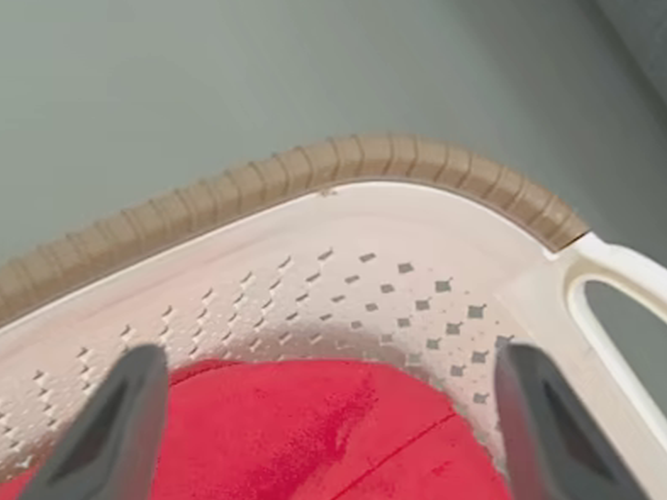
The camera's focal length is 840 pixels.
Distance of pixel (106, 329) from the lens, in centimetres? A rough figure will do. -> 21 centimetres.
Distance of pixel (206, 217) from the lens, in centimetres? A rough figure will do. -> 19 centimetres.
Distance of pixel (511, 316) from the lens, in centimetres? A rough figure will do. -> 24 centimetres.
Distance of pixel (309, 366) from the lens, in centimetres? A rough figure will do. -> 27 centimetres.
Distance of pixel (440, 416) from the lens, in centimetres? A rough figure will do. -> 27 centimetres.
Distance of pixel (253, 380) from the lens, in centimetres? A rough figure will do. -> 26 centimetres.
